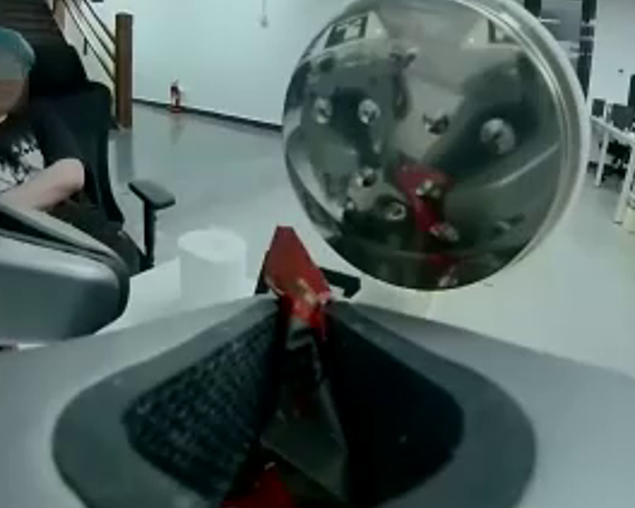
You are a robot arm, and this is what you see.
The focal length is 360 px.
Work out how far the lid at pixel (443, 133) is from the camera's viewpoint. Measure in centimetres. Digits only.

11.4

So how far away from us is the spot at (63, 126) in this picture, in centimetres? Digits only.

91.0

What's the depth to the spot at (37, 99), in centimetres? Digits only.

89.5

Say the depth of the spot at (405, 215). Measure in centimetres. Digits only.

13.8

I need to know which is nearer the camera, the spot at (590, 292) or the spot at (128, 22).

spot at (590, 292)

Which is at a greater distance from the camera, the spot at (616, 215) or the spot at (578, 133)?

spot at (616, 215)

